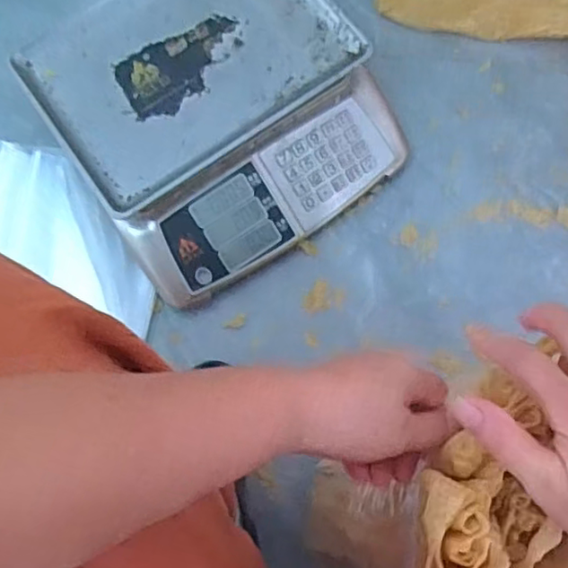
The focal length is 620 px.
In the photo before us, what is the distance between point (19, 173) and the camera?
29.94 inches

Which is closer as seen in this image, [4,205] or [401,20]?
[4,205]

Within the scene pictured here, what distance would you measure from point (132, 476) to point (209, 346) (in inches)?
18.76

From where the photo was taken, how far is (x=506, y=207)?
2.471ft

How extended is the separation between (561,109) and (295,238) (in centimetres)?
37.6

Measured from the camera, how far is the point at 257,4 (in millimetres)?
725

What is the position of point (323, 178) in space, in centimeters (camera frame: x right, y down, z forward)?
(4.6, -12.1, 72.2)

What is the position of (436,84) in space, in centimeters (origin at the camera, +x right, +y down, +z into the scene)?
(19.5, -25.3, 80.2)

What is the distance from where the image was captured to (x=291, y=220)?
72.1 cm

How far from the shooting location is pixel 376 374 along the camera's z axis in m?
0.329

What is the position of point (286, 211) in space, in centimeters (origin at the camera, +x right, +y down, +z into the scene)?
(0.3, -8.3, 71.8)

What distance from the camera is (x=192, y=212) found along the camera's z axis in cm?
69.4

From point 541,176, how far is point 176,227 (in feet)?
1.466

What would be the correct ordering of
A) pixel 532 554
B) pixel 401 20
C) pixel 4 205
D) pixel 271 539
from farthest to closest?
pixel 401 20 → pixel 4 205 → pixel 271 539 → pixel 532 554

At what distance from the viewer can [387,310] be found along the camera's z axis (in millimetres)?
725

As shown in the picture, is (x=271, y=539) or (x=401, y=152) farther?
(x=401, y=152)

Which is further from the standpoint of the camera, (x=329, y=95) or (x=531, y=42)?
(x=531, y=42)

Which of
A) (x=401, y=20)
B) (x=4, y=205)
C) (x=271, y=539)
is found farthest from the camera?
(x=401, y=20)

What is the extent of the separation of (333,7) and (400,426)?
1.800 feet

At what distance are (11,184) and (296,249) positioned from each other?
0.347 metres

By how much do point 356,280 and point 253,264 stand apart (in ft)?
0.401

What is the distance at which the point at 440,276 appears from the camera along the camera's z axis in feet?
2.396

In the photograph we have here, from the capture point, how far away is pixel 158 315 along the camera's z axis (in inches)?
28.64
